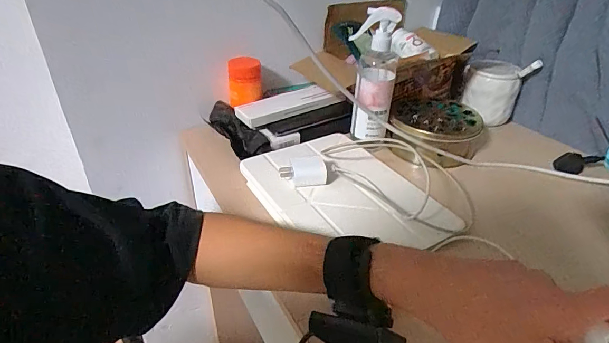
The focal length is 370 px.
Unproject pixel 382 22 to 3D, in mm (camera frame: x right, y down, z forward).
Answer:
(103, -196, 489)

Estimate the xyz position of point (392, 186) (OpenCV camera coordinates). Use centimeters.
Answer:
(11.9, 1.9, 49.8)

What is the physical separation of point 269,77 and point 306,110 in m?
0.112

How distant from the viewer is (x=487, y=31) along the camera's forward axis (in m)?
0.657

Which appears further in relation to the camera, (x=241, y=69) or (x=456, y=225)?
(x=241, y=69)

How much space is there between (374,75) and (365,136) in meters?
0.092

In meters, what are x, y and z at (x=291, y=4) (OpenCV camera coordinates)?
(-0.024, -0.297, 0.659)

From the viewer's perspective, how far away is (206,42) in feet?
1.901

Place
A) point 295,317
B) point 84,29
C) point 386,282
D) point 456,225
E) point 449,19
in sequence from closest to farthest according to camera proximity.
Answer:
1. point 386,282
2. point 295,317
3. point 456,225
4. point 84,29
5. point 449,19

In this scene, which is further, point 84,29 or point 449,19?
point 449,19

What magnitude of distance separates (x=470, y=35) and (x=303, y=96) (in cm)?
34.1

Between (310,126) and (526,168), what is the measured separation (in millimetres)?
325

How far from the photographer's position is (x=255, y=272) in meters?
0.305

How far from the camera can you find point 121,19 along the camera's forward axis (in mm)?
623

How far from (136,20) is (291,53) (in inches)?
10.23

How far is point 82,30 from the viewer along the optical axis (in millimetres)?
650

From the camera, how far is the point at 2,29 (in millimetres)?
485

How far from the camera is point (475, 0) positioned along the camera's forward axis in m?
0.694

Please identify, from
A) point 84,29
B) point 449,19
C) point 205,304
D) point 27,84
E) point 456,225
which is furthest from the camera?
point 205,304

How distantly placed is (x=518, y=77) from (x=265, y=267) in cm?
53.7

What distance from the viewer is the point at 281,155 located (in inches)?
21.67

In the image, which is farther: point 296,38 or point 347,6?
point 347,6

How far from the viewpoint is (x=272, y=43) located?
0.562 metres
